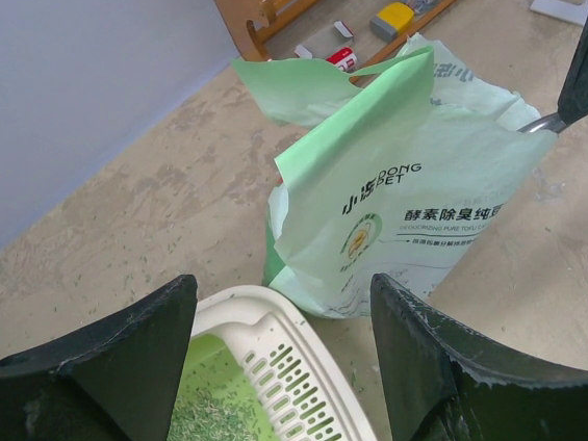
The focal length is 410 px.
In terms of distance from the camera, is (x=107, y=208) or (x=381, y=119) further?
(x=107, y=208)

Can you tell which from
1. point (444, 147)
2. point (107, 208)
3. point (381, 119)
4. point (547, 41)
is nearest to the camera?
point (381, 119)

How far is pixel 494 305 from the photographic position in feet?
1.35

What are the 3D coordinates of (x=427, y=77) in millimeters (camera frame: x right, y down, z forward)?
(69, -74, 206)

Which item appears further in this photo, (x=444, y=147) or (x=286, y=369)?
(x=286, y=369)

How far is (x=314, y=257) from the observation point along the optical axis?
268 millimetres

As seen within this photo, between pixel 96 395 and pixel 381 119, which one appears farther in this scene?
pixel 381 119

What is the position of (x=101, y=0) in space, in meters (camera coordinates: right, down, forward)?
(-0.227, -0.260, 0.475)

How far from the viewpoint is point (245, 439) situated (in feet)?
1.38

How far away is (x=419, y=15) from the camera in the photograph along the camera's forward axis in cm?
55.8

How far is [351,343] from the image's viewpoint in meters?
0.43

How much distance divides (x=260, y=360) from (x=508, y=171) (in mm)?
254

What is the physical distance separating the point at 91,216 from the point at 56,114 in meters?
0.15

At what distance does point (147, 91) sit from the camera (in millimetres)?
591

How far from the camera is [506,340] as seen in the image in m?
0.40

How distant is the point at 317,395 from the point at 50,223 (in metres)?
0.49

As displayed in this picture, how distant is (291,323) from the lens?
37.2cm

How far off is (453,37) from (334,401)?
1.597 feet

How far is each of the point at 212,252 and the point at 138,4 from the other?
1.062ft

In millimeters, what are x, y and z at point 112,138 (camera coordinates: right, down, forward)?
(-271, -122, 608)

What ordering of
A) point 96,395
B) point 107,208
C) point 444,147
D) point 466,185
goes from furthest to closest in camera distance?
1. point 107,208
2. point 466,185
3. point 444,147
4. point 96,395

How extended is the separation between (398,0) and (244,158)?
12.99 inches

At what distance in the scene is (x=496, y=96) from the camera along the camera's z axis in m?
0.30
